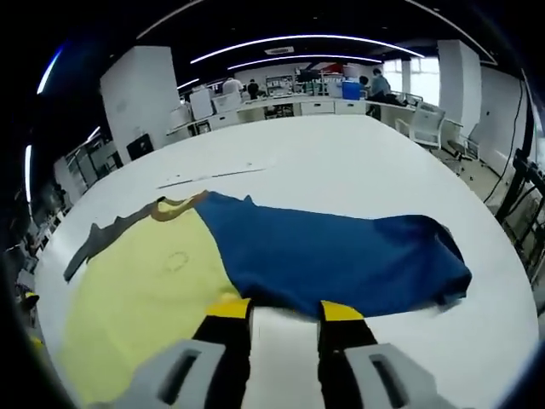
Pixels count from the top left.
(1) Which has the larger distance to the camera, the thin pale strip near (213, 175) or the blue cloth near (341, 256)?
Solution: the thin pale strip
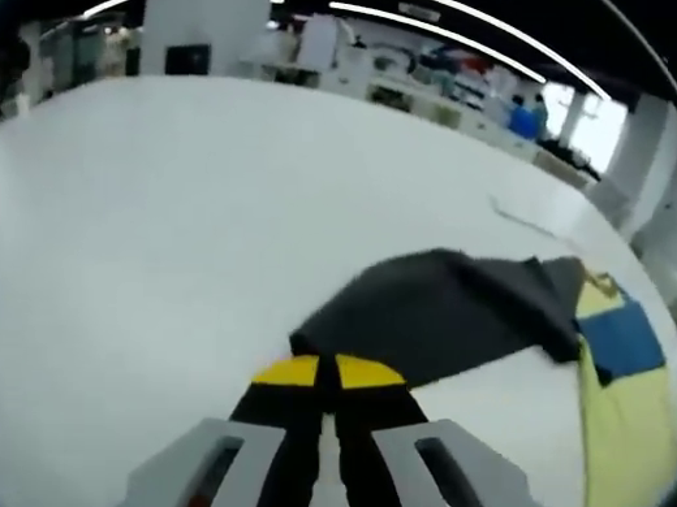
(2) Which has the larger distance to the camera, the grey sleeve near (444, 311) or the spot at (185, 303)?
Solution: the grey sleeve near (444, 311)
